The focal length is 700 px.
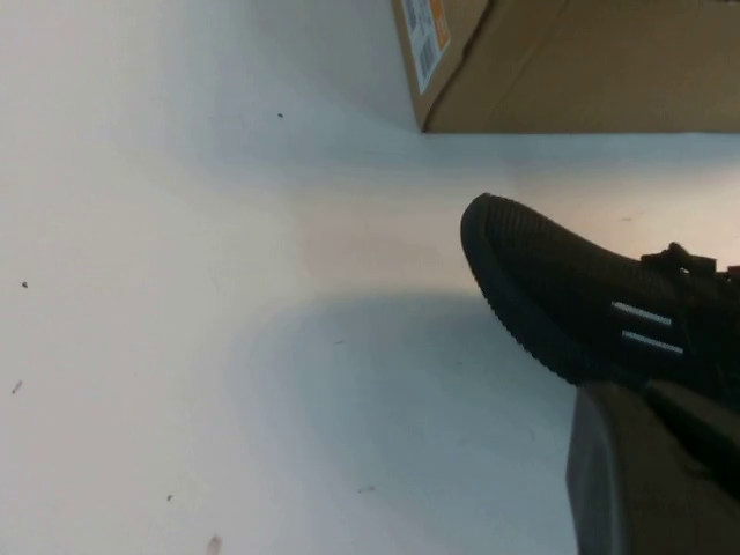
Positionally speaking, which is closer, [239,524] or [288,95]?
[239,524]

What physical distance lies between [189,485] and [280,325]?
90mm

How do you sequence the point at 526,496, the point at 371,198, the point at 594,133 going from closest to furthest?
the point at 526,496 → the point at 371,198 → the point at 594,133

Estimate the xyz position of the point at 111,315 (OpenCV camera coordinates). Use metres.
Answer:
(-0.125, 0.011, 0.347)

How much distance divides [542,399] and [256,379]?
0.157 metres

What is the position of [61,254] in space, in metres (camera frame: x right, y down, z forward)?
(-0.151, -0.019, 0.352)

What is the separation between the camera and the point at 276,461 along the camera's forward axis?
0.340 m

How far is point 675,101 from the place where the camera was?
1.470ft

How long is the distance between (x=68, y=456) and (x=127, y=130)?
176mm

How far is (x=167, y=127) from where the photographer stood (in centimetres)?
39.3

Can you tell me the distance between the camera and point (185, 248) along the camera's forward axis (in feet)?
1.211

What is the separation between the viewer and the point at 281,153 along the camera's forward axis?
40.5 centimetres

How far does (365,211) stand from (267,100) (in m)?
0.089

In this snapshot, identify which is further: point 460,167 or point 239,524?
point 460,167

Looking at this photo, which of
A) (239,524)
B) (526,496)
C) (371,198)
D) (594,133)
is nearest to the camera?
(239,524)

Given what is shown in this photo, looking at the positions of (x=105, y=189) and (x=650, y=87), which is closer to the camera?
(x=105, y=189)

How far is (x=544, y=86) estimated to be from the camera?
404 mm

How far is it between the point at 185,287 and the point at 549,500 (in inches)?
8.59

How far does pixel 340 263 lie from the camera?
0.388 metres

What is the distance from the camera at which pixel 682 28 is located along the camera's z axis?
37.3 cm

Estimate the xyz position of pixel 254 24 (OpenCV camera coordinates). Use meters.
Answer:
(-0.068, -0.165, 0.434)

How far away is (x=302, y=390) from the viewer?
356 millimetres

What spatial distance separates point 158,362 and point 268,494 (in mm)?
83
